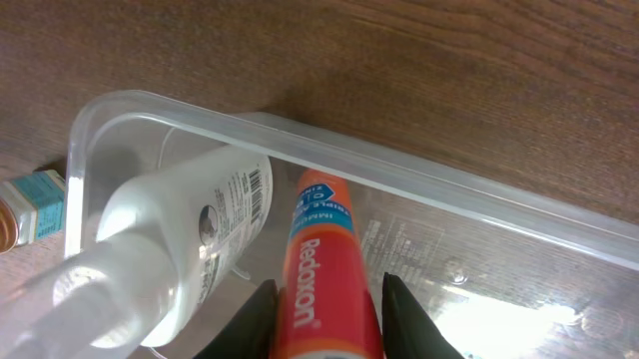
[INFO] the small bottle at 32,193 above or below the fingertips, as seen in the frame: above
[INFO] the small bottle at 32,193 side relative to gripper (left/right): left
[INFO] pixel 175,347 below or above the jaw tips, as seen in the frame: below
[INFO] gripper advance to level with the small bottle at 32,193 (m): 0.097
